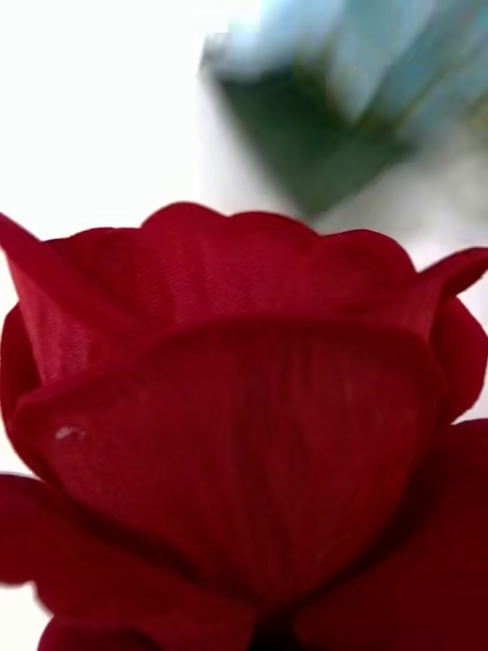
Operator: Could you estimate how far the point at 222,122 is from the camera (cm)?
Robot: 16.4
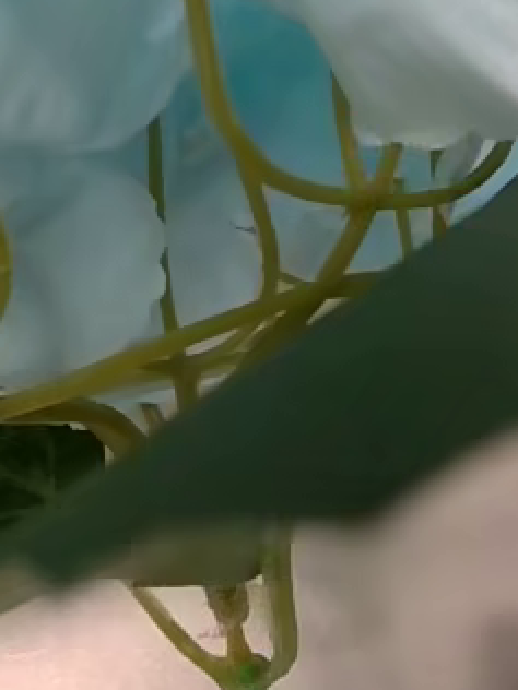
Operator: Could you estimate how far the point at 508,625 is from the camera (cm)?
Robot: 15.0
